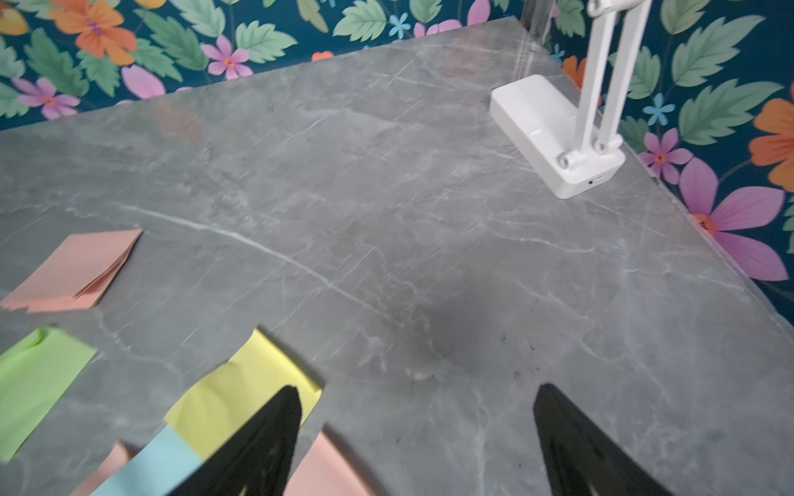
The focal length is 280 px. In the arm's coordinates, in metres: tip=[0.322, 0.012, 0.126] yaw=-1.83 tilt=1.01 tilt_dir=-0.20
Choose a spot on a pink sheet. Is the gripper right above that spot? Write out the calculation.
Pink sheet: pixel (327, 472)
Going straight down, the gripper lands at: (426, 412)
Error right in the image ≈ -0.066 m
Error up in the image ≈ -0.032 m
Image right, in the arm's axes = (cos(yaw), sin(yaw)) = (cos(-1.83), sin(-1.83)) = (-0.256, -0.967)
Image up, in the arm's axes = (-sin(yaw), cos(yaw)) = (0.967, -0.256)
Move = error right · image right + error up · image up = -0.066 · (-0.256, -0.967) + (-0.032) · (0.967, -0.256) = (-0.014, 0.072) m
Goal = tip + move = (0.322, 0.012) + (-0.014, 0.072) = (0.308, 0.084) m
Length of the move = √((-0.014)² + 0.072²) = 0.073 m
Lined up (within 0.02 m)? 0.073 ≥ 0.02, so no
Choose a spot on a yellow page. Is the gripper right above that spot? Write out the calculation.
Yellow page: pixel (240, 395)
Going straight down, the gripper lands at: (426, 412)
Error right in the image ≈ -0.132 m
Error up in the image ≈ 0.009 m
Image right, in the arm's axes = (cos(yaw), sin(yaw)) = (cos(-1.83), sin(-1.83)) = (-0.256, -0.967)
Image up, in the arm's axes = (-sin(yaw), cos(yaw)) = (0.967, -0.256)
Move = error right · image right + error up · image up = -0.132 · (-0.256, -0.967) + 0.009 · (0.967, -0.256) = (0.042, 0.125) m
Goal = tip + move = (0.322, 0.012) + (0.042, 0.125) = (0.364, 0.137) m
Length of the move = √(0.042² + 0.125²) = 0.132 m
Lined up (within 0.02 m)? 0.132 ≥ 0.02, so no
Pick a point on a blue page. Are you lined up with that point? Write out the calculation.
Blue page: pixel (149, 468)
Going straight down, the gripper lands at: (426, 412)
Error right in the image ≈ -0.185 m
Error up in the image ≈ -0.031 m
Image right, in the arm's axes = (cos(yaw), sin(yaw)) = (cos(-1.83), sin(-1.83)) = (-0.256, -0.967)
Image up, in the arm's axes = (-sin(yaw), cos(yaw)) = (0.967, -0.256)
Move = error right · image right + error up · image up = -0.185 · (-0.256, -0.967) + (-0.031) · (0.967, -0.256) = (0.017, 0.187) m
Goal = tip + move = (0.322, 0.012) + (0.017, 0.187) = (0.339, 0.199) m
Length of the move = √(0.017² + 0.187²) = 0.188 m
Lined up (within 0.02 m)? 0.188 ≥ 0.02, so no
